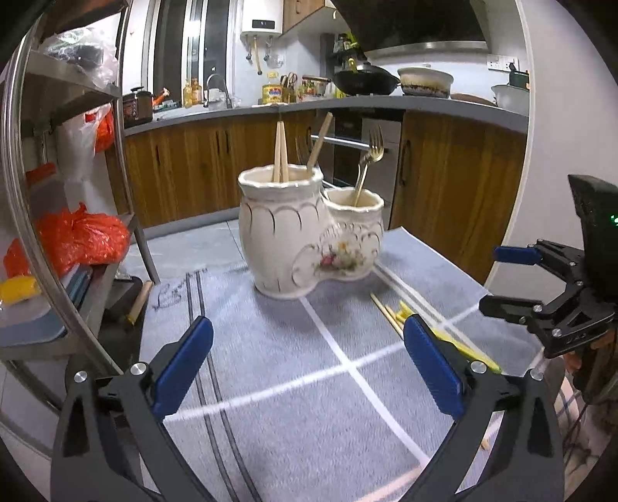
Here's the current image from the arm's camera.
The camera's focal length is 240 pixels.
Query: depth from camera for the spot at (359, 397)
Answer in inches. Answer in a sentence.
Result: The z-distance from the camera to the spot at (359, 397) is 6.5 inches.
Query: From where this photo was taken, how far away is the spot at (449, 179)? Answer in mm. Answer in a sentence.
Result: The camera sees the spot at (449, 179) at a depth of 537 millimeters.
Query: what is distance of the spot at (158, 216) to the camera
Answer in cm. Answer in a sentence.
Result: The estimated depth of the spot at (158, 216) from the camera is 137.5 centimeters.
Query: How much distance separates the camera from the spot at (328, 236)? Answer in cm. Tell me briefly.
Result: The depth of the spot at (328, 236) is 24.3 centimeters.
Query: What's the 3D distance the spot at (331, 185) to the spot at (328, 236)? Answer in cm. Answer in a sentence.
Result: In the real scene, the spot at (331, 185) and the spot at (328, 236) are separated by 83.7 centimeters, point to point.
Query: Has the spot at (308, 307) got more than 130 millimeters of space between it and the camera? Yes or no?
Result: yes
